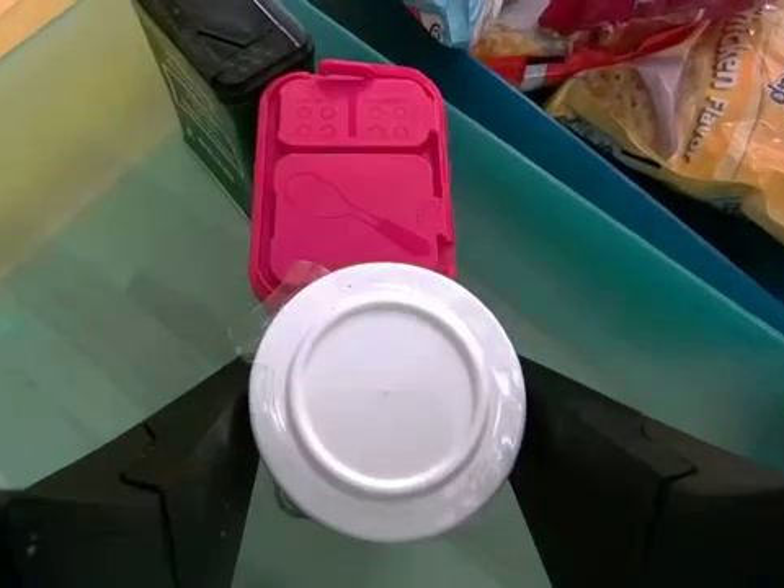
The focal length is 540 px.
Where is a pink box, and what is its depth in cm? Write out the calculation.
Position in the image: (353, 170)
Edges: (253, 181), (447, 167)
Span in pixels = sqrt((447 - 253)**2 + (181 - 167)**2) = 195 px
Real span ~ 4.8 cm
Distance from the camera = focal length * real span / span in pixels = 540 * 4.8 / 195 = 13.3 cm
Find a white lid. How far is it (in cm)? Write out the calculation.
Position in the image: (387, 397)
Edges: (387, 263), (387, 541)
Span in pixels = 541 - 263 = 278 px
Real span ~ 4.1 cm
Distance from the camera = focal length * real span / span in pixels = 540 * 4.1 / 278 = 8.0 cm
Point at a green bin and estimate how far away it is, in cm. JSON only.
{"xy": [13, 311], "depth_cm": 20.4}
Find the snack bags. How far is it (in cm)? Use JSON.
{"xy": [730, 115], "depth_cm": 17.3}
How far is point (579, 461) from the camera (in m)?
0.08
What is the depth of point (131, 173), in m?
0.22
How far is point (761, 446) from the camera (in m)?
0.16
